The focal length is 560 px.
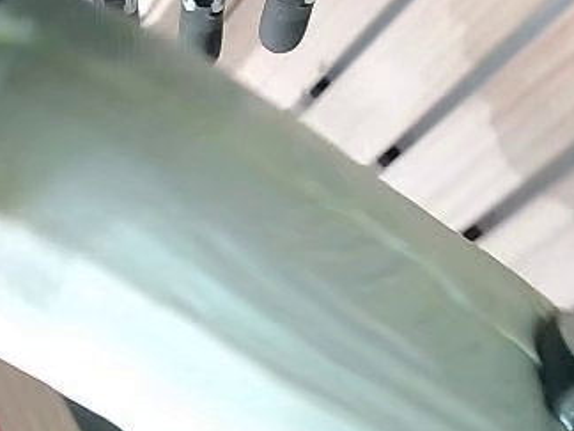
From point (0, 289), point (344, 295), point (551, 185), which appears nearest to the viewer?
point (0, 289)

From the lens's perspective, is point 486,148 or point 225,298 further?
point 486,148

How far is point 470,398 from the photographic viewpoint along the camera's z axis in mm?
128

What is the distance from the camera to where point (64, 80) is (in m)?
0.087

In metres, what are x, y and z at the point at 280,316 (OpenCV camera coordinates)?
(-0.001, 0.018, 0.101)

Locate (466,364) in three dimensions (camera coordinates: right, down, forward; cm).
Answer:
(3.5, 3.0, 12.7)

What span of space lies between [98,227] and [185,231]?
1.4 centimetres

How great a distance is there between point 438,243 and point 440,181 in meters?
0.357

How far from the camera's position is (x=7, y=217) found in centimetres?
8.2

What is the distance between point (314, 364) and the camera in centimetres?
10.6

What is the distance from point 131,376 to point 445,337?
0.213ft

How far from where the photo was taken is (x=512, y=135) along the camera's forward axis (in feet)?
1.491

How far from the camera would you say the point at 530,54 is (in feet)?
1.467

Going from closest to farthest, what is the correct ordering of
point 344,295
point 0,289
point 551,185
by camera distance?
1. point 0,289
2. point 344,295
3. point 551,185

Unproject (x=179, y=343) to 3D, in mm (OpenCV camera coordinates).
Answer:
(-18, 22, 95)

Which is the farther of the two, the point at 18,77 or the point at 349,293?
the point at 349,293

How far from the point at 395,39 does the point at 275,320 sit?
0.423m

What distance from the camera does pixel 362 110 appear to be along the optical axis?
1.634 feet

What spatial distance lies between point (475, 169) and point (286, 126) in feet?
1.258

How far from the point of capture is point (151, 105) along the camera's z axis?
9.3 cm

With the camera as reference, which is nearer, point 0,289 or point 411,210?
point 0,289

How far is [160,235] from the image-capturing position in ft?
0.293

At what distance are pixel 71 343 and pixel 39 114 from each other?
0.039m
